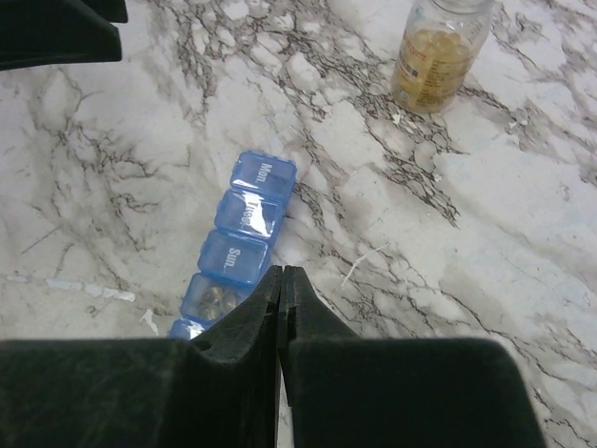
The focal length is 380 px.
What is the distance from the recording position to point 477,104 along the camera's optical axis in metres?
0.283

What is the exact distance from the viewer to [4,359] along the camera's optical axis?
34 mm

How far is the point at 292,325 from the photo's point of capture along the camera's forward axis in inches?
3.41

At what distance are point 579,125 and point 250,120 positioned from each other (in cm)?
24.5

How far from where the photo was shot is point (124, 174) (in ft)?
0.894

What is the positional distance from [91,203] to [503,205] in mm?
288

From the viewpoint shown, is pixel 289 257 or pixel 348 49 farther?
pixel 348 49

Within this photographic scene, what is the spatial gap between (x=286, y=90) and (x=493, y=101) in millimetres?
160

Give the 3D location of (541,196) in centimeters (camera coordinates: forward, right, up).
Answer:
(25.6, 16.8, 1.9)

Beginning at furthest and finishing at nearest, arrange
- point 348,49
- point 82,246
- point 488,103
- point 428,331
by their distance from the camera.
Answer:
point 348,49, point 488,103, point 82,246, point 428,331

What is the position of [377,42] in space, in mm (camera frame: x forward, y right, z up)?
(307, 65, 149)

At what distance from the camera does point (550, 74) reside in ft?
0.954

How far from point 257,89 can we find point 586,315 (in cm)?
27.4

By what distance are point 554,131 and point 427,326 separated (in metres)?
0.178

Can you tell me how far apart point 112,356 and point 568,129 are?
33.4 centimetres

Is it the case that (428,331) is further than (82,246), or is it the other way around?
(82,246)

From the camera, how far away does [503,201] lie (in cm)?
25.6

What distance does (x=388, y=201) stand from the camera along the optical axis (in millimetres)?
258

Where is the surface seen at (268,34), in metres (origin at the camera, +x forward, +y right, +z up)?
(0.313, -0.026, 0.158)

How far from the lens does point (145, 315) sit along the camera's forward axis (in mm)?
237

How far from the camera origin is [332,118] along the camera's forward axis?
0.283 m

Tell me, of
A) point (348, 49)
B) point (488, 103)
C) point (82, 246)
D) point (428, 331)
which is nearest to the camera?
point (428, 331)

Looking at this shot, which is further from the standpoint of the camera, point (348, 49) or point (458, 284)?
point (348, 49)
